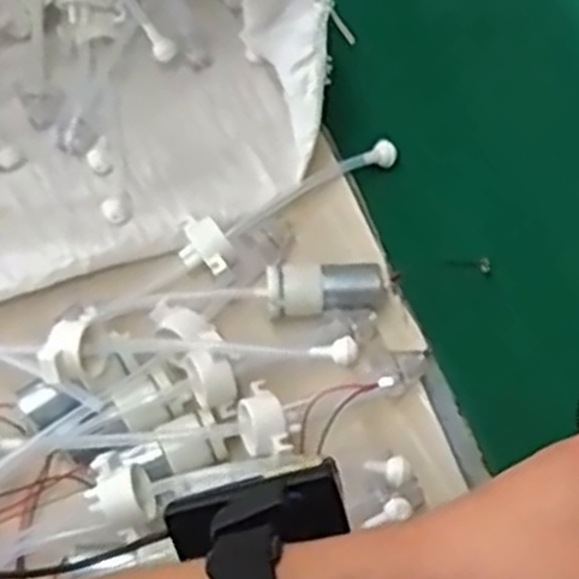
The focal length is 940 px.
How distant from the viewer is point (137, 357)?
0.453 meters

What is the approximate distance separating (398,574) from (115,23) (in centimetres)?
38.0

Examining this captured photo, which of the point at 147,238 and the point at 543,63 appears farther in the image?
the point at 543,63

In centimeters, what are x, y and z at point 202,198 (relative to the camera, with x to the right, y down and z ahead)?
(-4.6, -4.7, 50.3)

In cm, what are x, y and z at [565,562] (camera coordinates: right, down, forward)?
(8.7, 8.6, 28.6)

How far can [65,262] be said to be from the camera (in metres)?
0.487

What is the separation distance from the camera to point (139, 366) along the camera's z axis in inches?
17.73

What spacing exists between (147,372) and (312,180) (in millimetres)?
139

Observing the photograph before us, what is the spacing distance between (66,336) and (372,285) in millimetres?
152

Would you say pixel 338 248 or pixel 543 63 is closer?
pixel 338 248

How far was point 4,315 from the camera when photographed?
487 millimetres

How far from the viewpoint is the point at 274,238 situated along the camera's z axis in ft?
1.606

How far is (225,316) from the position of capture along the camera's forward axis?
1.595ft

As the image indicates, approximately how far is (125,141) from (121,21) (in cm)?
6.8

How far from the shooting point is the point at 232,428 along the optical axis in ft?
1.435

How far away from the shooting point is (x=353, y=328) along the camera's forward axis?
459 mm

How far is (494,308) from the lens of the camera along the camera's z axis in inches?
24.82

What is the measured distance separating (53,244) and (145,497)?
0.482 feet

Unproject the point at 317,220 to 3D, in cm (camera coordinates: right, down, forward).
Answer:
(1.6, -3.7, 51.3)

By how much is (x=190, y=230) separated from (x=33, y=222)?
0.307ft
